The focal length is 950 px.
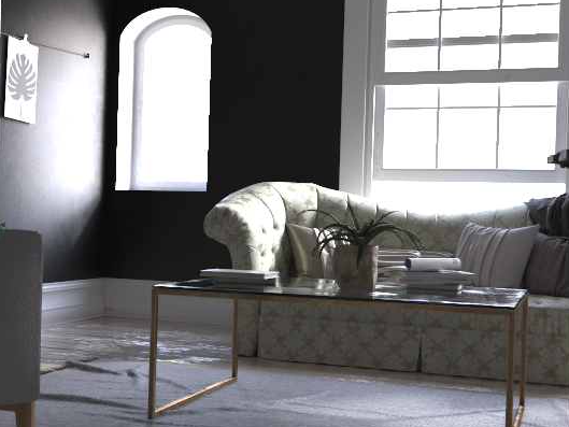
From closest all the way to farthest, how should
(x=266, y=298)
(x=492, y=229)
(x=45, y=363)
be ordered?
1. (x=266, y=298)
2. (x=45, y=363)
3. (x=492, y=229)

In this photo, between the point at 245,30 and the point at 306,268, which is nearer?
the point at 306,268

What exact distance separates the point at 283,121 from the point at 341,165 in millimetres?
638

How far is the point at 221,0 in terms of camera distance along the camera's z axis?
307 inches

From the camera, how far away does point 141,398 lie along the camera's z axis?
4.36 metres

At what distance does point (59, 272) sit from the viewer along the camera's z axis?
7325 millimetres

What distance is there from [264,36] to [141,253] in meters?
2.06

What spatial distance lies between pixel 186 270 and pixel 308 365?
236 cm

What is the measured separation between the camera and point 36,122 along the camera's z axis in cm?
694

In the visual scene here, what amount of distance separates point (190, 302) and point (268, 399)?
3.36 metres

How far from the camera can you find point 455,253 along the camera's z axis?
6.45m

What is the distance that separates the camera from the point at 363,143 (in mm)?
7317

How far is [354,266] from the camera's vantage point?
13.4 ft

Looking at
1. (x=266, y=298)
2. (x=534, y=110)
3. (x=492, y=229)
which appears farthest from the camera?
(x=534, y=110)

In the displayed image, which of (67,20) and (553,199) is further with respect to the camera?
(67,20)

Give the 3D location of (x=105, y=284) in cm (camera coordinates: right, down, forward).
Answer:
(-152, 61, 803)

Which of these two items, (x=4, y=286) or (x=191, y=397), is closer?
(x=4, y=286)

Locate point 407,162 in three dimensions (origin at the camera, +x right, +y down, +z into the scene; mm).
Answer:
(915, -380, 7331)

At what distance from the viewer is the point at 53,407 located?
4.09 meters

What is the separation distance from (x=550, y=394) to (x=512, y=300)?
144 cm

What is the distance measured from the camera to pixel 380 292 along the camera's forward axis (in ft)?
13.4

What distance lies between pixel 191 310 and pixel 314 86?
206cm

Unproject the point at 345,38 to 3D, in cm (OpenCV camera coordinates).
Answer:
(46, -133, 737)
